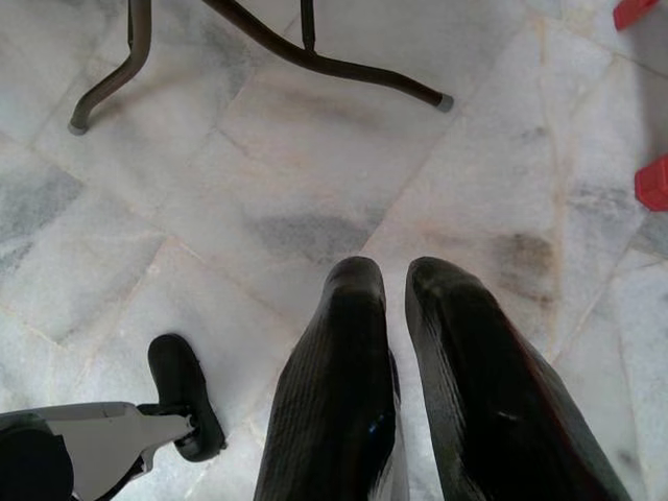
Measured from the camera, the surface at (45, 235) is 718 millimeters away.
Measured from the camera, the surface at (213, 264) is 678 millimeters away.
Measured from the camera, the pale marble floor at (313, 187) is 684 millimeters away.
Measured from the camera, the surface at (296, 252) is 671 millimeters away.
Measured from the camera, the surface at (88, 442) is 380 millimeters away.
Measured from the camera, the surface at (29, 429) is 327 millimeters away.
